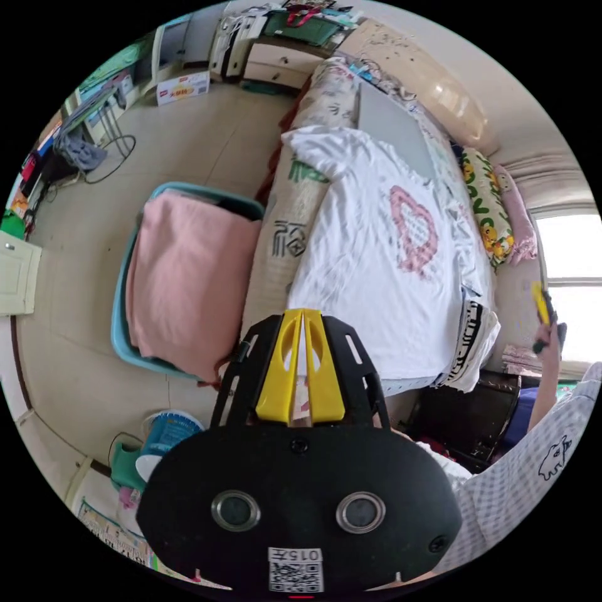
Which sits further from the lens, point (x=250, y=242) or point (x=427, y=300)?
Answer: point (x=427, y=300)
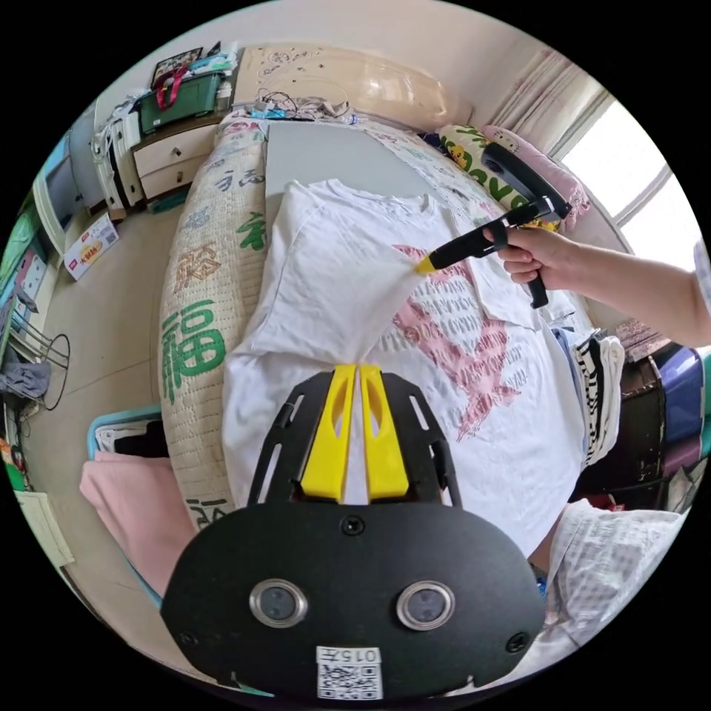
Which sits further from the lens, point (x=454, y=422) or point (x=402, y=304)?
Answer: point (x=402, y=304)
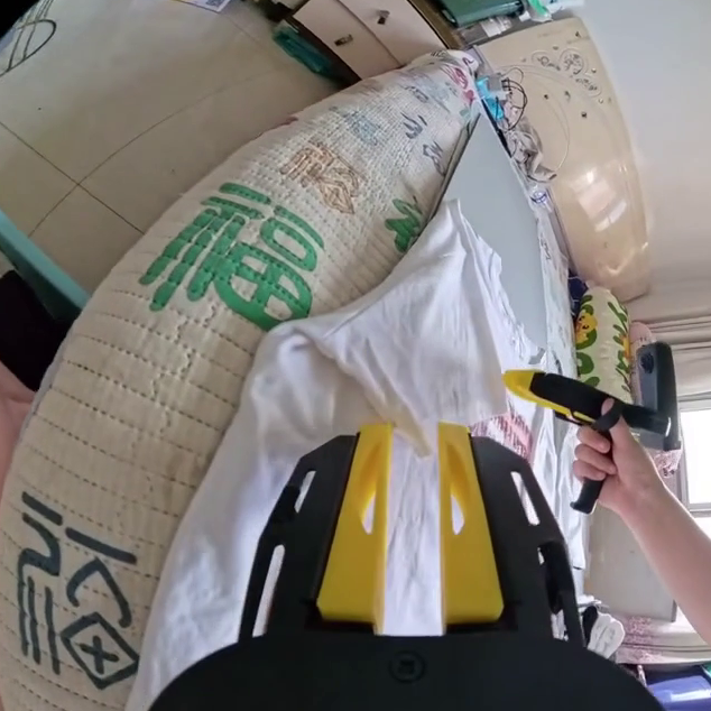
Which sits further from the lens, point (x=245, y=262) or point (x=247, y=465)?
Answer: point (x=245, y=262)
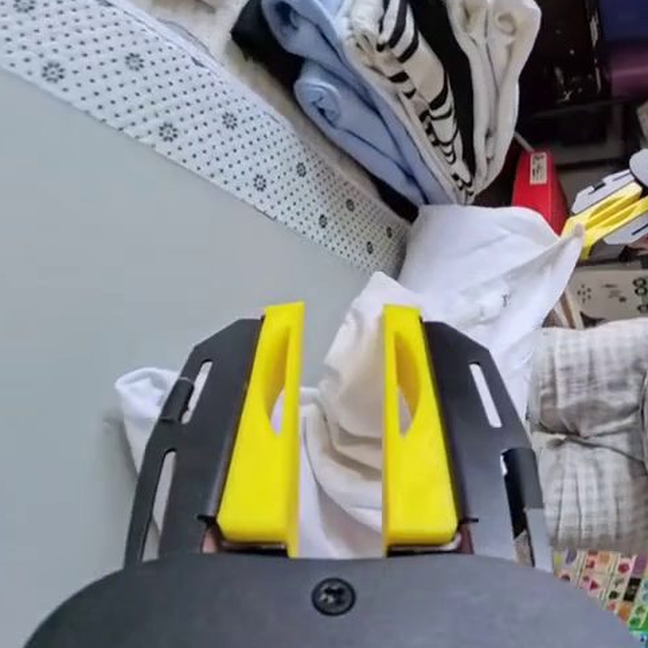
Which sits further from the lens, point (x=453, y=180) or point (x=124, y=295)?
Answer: point (x=453, y=180)
